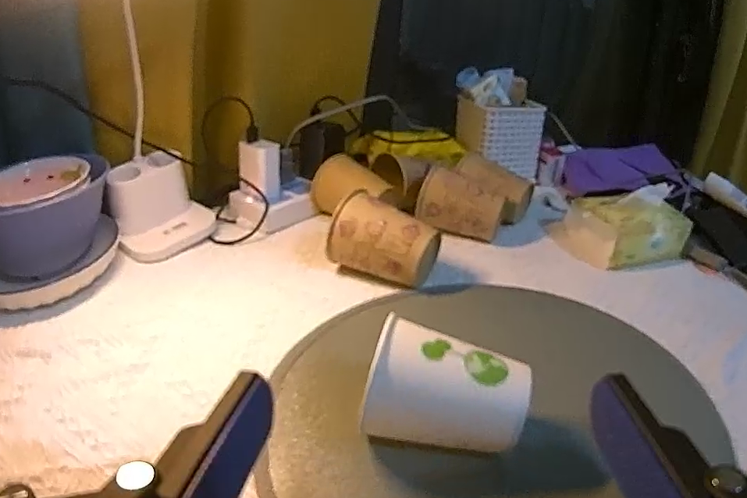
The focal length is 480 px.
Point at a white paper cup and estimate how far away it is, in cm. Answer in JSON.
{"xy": [441, 390], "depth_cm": 22.3}
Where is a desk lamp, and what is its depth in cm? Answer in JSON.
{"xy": [155, 214], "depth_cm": 43.1}
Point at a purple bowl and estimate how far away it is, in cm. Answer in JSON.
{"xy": [30, 242], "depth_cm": 29.6}
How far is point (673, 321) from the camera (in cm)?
39.6
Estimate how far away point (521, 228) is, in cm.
54.8
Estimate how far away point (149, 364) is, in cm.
28.7
